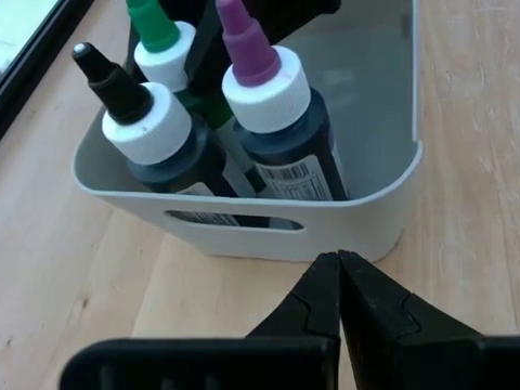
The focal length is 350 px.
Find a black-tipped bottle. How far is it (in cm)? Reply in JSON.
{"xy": [180, 161], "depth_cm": 12.9}
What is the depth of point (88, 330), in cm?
19.7
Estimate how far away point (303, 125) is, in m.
0.121
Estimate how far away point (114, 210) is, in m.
0.237
